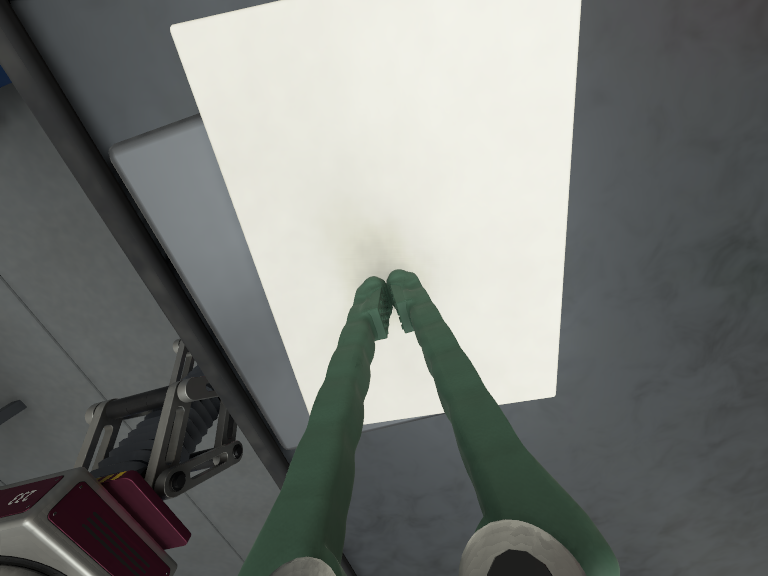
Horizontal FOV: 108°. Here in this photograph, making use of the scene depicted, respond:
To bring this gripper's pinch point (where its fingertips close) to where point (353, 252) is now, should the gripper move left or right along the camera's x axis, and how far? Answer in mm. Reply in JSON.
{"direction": "left", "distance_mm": 25}

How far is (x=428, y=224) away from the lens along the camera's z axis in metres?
0.190

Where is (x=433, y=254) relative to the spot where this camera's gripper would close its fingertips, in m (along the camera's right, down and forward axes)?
(0.031, -0.027, 0.025)

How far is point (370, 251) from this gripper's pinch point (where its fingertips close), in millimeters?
39

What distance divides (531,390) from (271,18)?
0.313 m

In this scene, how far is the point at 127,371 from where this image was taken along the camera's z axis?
5.027 ft

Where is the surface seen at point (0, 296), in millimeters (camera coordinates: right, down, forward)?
(-1853, 41, 1360)

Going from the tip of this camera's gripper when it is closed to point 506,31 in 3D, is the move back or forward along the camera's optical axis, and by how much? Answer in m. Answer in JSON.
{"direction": "back", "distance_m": 0.021}

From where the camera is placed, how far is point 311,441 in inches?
2.95

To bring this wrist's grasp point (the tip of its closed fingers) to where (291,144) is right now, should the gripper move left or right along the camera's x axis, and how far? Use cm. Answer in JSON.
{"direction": "left", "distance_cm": 6.0}

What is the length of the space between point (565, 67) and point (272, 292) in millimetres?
230

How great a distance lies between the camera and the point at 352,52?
0.509 feet

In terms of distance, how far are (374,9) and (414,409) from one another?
0.277 metres

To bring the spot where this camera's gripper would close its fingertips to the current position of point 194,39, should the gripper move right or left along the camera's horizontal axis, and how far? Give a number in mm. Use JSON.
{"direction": "left", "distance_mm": 106}

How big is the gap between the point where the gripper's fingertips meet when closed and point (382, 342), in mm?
65

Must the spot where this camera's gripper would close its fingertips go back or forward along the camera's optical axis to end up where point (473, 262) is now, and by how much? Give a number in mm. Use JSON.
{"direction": "forward", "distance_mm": 27}

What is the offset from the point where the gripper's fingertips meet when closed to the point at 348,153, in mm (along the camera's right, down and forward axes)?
(-25, -86, 0)

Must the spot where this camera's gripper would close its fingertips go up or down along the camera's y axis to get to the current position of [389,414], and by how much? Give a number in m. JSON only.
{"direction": "down", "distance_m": 0.110}

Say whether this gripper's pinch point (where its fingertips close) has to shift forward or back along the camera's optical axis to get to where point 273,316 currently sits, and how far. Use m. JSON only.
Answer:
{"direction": "forward", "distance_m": 0.057}

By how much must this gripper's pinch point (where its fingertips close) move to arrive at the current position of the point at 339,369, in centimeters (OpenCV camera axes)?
(-2.0, 2.6, -7.2)
